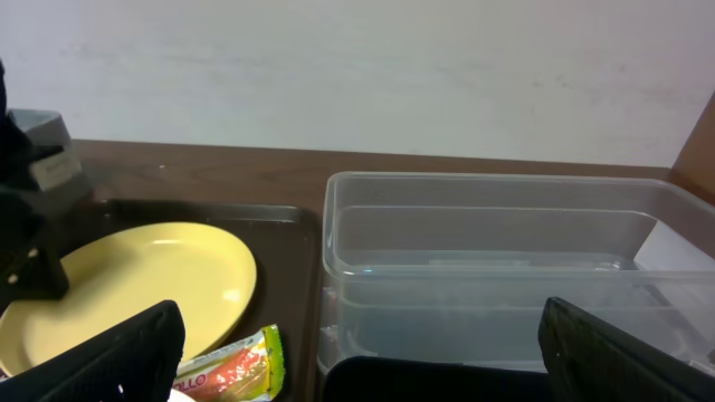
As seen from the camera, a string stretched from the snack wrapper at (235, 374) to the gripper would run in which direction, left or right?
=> Right.
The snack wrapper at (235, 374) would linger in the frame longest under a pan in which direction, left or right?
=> Left.
